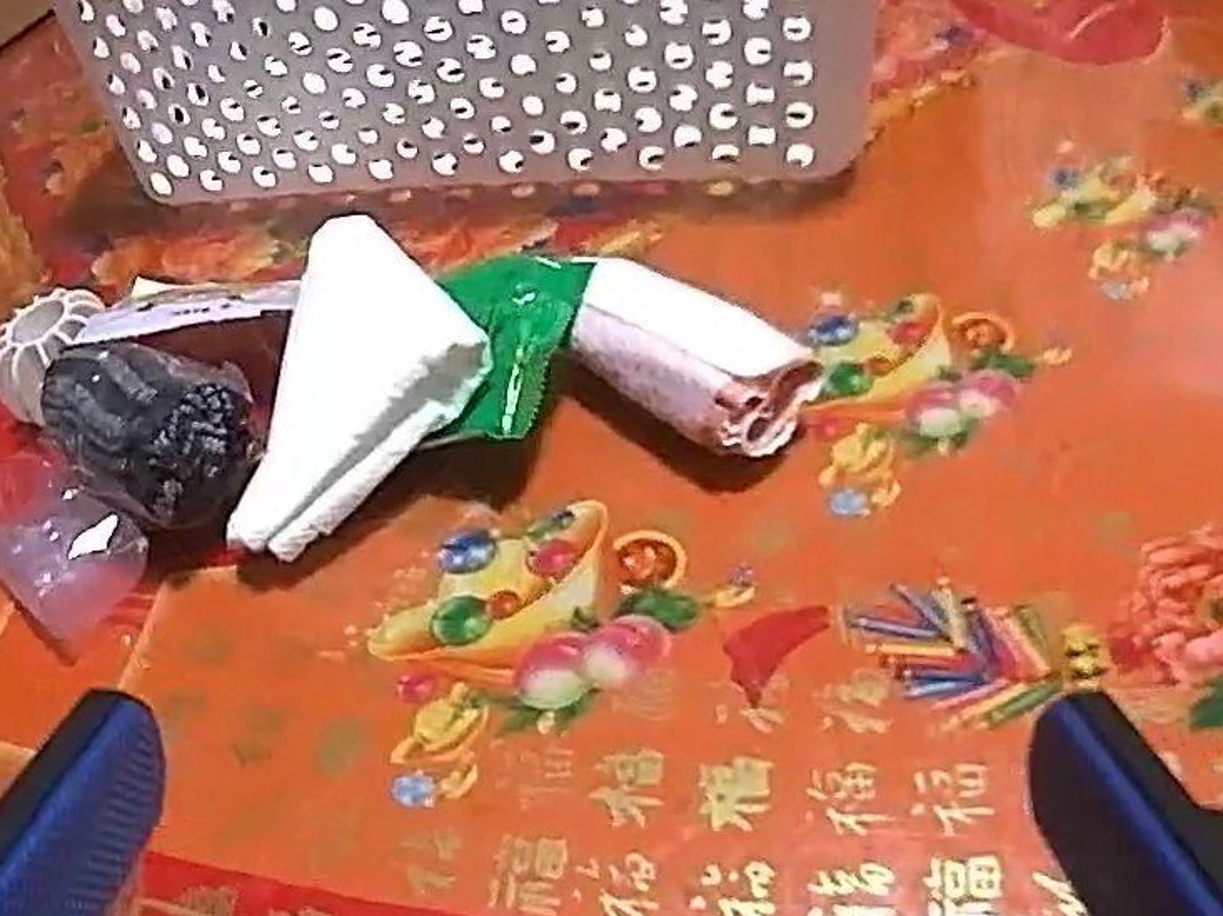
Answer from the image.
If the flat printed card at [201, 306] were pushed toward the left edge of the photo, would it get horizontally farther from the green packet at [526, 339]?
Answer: yes
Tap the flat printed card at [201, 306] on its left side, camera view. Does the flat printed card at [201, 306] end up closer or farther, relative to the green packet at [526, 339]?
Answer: closer
